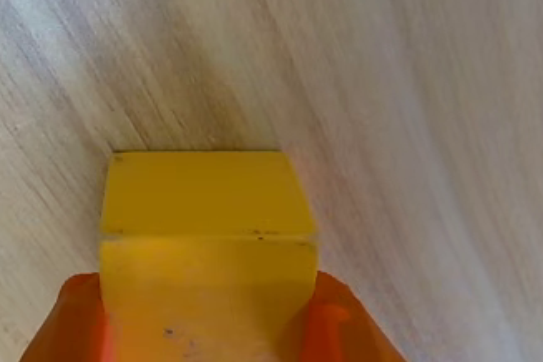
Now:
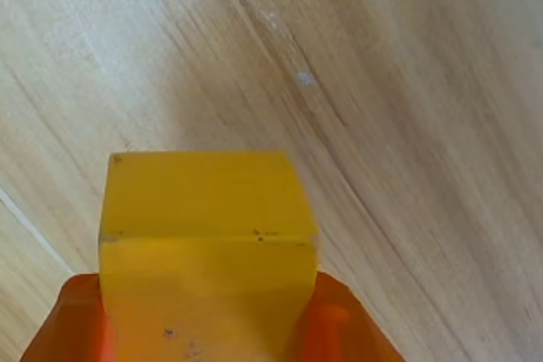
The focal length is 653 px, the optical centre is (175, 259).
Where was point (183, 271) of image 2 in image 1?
moved
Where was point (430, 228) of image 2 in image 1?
out of view
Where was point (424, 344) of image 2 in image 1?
out of view
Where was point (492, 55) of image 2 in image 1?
[391, 227]
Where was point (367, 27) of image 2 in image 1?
hidden
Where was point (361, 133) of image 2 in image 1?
hidden
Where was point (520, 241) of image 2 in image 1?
out of view
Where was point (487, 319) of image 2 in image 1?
out of view
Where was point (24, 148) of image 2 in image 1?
out of view
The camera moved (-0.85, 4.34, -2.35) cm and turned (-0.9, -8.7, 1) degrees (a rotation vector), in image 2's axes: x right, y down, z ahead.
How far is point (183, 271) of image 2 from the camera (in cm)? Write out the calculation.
Match in image 1: it moved, so can't triangulate
Estimated depth ≈ 12.3 cm
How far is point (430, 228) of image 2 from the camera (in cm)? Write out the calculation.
Match in image 1: out of view, so can't triangulate
Estimated depth ≈ 20.4 cm
